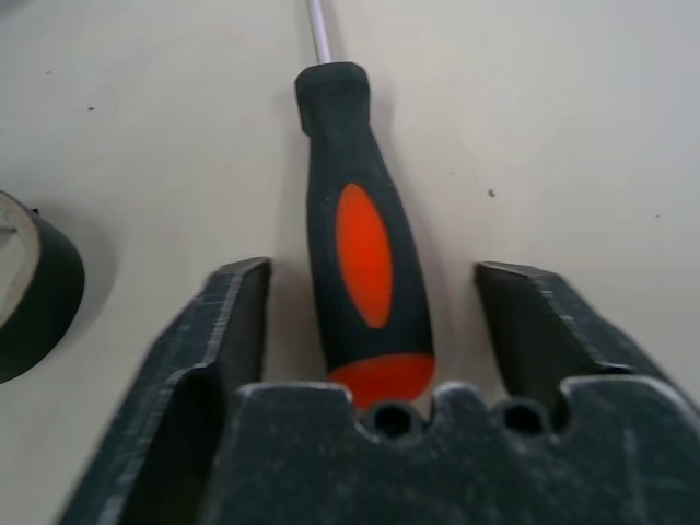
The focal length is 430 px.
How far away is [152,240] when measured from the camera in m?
0.118

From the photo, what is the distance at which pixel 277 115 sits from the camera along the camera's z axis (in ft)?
0.439

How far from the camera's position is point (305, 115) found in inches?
4.61

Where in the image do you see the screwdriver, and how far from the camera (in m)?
(361, 240), 0.095 m

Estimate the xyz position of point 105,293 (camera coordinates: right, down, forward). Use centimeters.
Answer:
(-6.2, 0.9, 11.2)

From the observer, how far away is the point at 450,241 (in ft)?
0.371

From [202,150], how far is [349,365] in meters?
0.080

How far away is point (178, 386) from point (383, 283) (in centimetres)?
4.6

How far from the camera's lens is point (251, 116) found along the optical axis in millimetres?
134

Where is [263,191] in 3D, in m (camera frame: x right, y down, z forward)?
(-0.023, -0.019, 0.123)

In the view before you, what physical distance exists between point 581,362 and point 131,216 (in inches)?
4.48

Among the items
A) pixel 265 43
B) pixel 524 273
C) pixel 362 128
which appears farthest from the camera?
pixel 265 43

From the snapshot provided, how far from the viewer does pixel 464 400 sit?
0.195 feet

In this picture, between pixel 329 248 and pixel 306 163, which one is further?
pixel 306 163

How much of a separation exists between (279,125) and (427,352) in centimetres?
8.2

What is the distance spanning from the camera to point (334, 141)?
109 mm

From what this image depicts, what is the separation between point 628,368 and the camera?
2.40 inches
